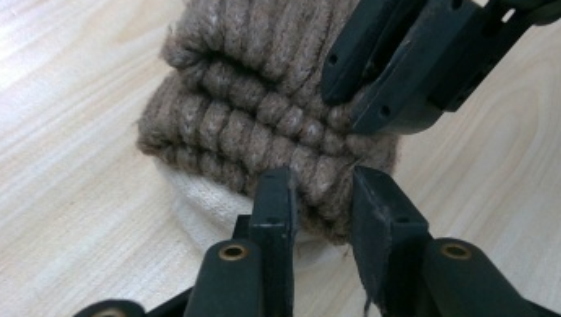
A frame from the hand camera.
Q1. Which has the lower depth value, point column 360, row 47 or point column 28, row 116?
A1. point column 360, row 47

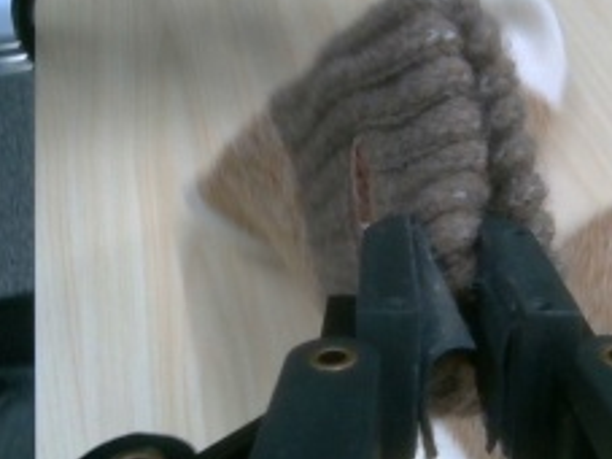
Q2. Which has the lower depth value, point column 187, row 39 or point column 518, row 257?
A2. point column 518, row 257

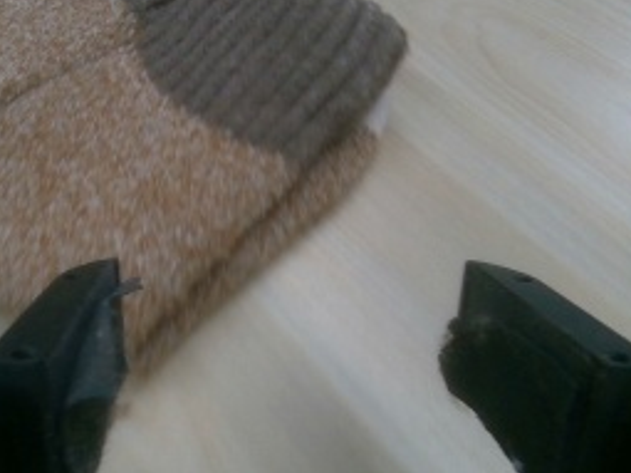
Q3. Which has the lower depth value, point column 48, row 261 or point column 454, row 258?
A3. point column 48, row 261

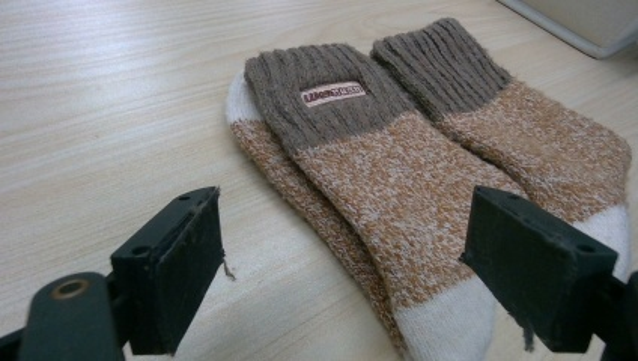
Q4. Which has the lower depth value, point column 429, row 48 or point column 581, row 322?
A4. point column 581, row 322

